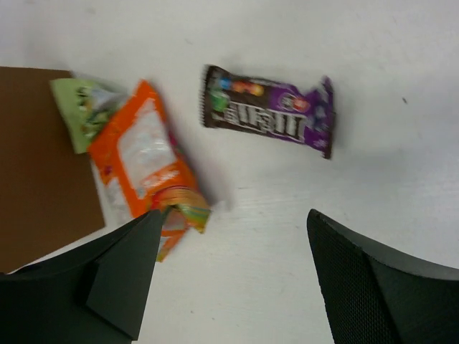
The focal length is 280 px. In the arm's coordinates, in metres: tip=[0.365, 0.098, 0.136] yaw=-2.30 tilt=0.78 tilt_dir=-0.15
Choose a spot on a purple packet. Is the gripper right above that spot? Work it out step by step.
Purple packet: pixel (254, 105)
Going straight down, the gripper lands at: (296, 168)
Gap right in the picture: about -0.027 m
Gap up in the picture: about 0.053 m
Picture right, in the arm's axes = (cos(yaw), sin(yaw)) = (cos(-2.30), sin(-2.30)) = (-0.666, -0.746)
Picture up, in the arm's axes = (-sin(yaw), cos(yaw)) = (0.746, -0.666)
Move = gap right * picture right + gap up * picture up = -0.027 * (-0.666, -0.746) + 0.053 * (0.746, -0.666) = (0.058, -0.015) m
Target = tip + move = (0.365, 0.098) + (0.058, -0.015) = (0.423, 0.083) m
Distance to move = sqrt(0.058^2 + (-0.015)^2) = 0.060 m
Lined up (within 0.02 m)? 0.060 >= 0.02, so no
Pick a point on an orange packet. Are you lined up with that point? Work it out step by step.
Orange packet: pixel (145, 173)
Going straight down, the gripper lands at: (296, 168)
Gap right in the picture: about -0.132 m
Gap up in the picture: about -0.010 m
Picture right, in the arm's axes = (cos(yaw), sin(yaw)) = (cos(-2.30), sin(-2.30)) = (-0.666, -0.746)
Picture up, in the arm's axes = (-sin(yaw), cos(yaw)) = (0.746, -0.666)
Move = gap right * picture right + gap up * picture up = -0.132 * (-0.666, -0.746) + (-0.010) * (0.746, -0.666) = (0.080, 0.105) m
Target = tip + move = (0.365, 0.098) + (0.080, 0.105) = (0.445, 0.203) m
Distance to move = sqrt(0.080^2 + 0.105^2) = 0.132 m
Lined up (within 0.02 m)? 0.132 >= 0.02, so no
